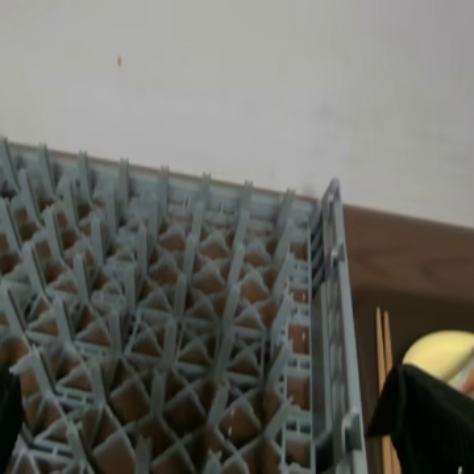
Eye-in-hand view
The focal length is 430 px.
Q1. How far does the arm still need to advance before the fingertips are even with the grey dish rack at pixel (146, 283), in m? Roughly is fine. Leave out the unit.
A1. 0.36

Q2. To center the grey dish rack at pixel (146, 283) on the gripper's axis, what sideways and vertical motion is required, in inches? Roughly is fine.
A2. 2 left; 8 down

